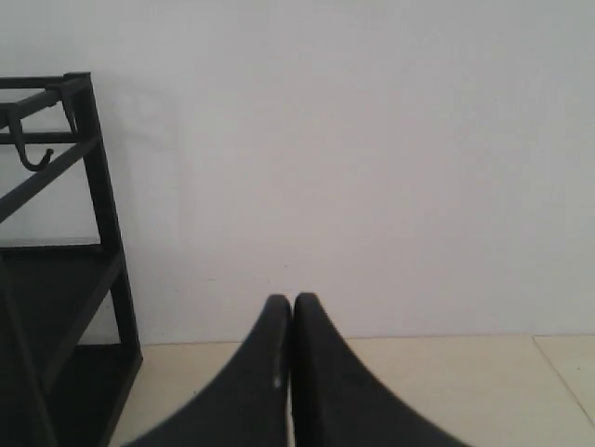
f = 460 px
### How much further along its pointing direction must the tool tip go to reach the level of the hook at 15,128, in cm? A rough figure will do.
24

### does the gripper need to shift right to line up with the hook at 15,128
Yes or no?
no

